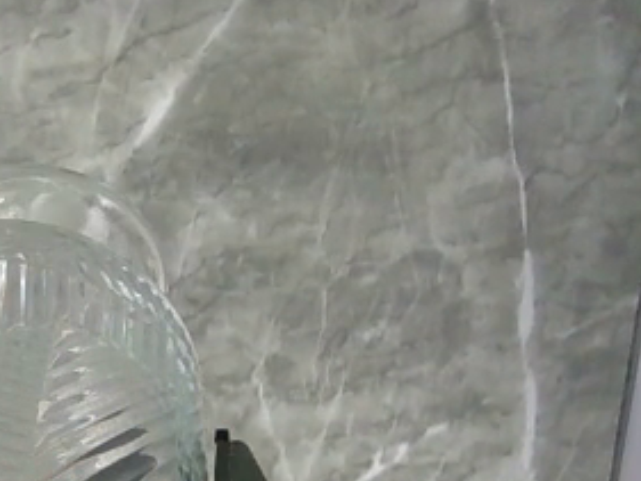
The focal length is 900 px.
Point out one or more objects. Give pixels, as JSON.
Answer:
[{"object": "ribbed glass", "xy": [17, 390]}]

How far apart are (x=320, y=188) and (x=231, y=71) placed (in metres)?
0.045

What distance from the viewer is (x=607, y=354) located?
316 millimetres

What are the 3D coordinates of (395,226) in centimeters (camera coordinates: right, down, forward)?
(2.3, -0.4, 29.2)

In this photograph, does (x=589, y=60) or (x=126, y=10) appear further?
(x=589, y=60)

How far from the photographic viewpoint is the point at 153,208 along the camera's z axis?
0.278 metres

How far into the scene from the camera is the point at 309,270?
0.291 metres

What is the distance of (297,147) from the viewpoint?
0.280 metres

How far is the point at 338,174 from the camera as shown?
28.4cm

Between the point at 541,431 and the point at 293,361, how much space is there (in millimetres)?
94

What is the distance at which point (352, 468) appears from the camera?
315mm

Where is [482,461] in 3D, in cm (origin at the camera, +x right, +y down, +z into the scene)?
(5.7, 7.9, 32.2)

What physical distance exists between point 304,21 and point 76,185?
0.274 feet

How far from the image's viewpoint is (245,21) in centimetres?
26.7

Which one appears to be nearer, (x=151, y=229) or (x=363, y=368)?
(x=151, y=229)

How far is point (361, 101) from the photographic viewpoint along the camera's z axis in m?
0.279

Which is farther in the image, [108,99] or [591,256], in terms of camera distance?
[591,256]

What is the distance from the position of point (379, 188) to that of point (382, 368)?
0.062 meters
